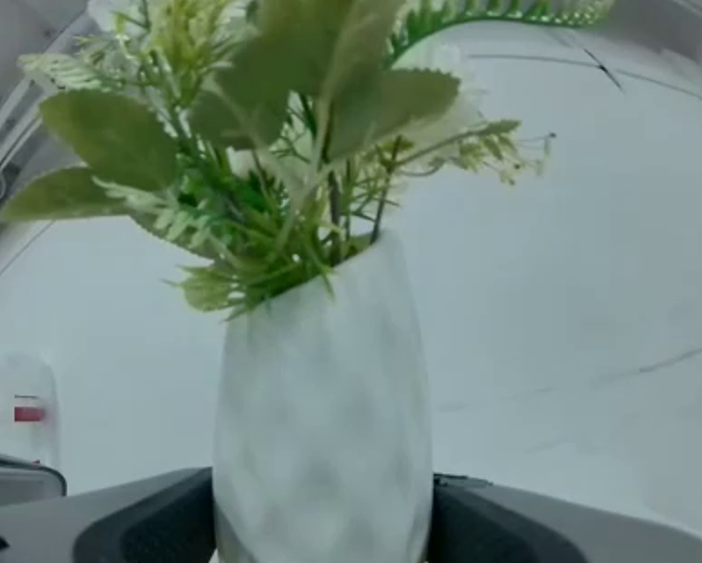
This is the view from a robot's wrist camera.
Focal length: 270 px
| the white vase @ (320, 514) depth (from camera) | 2.0 inches |
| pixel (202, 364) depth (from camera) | 26.5 inches |
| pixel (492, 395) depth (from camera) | 20.9 inches |
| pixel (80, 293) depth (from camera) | 36.9 inches |
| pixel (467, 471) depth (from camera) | 18.6 inches |
